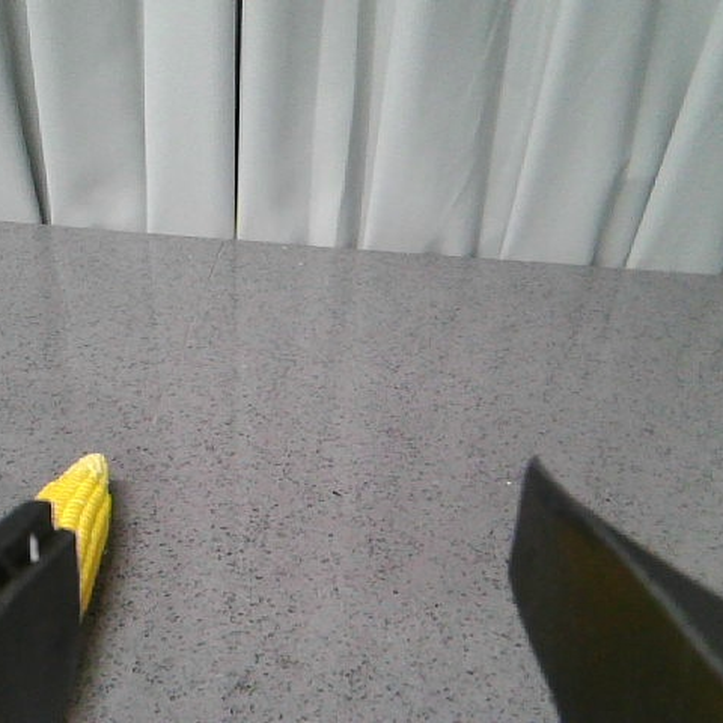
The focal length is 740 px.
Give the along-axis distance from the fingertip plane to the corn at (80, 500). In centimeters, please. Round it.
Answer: 22 cm
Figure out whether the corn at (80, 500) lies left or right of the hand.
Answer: Left
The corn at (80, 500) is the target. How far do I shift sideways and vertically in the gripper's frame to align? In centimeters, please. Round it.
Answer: 10 cm to the left; 13 cm down
